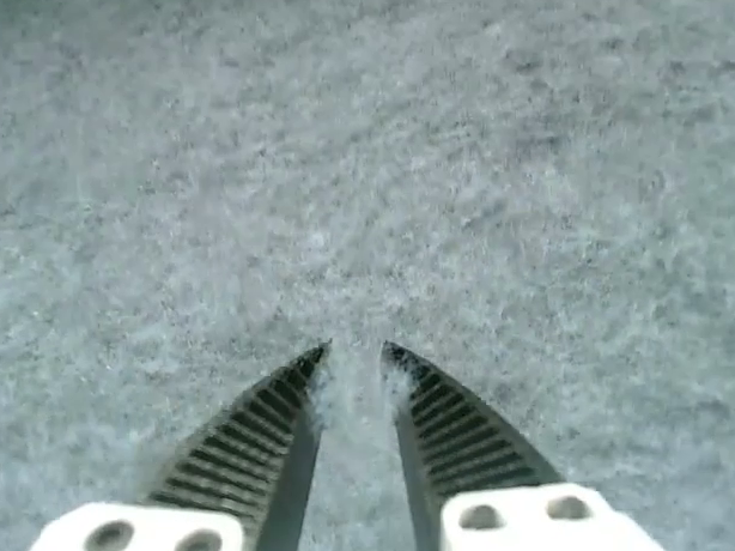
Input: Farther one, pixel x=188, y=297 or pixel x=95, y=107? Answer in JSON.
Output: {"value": "pixel x=95, y=107"}
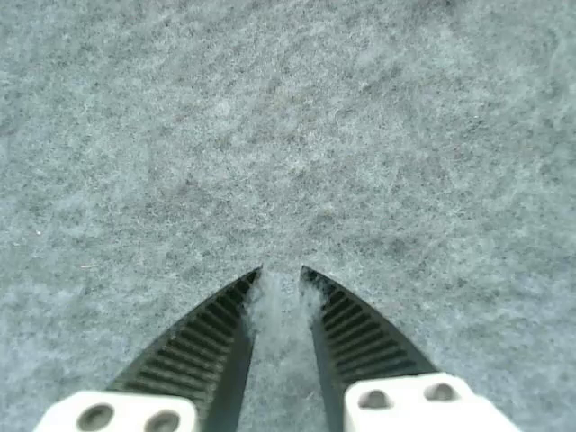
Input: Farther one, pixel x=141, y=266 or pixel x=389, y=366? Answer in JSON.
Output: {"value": "pixel x=141, y=266"}
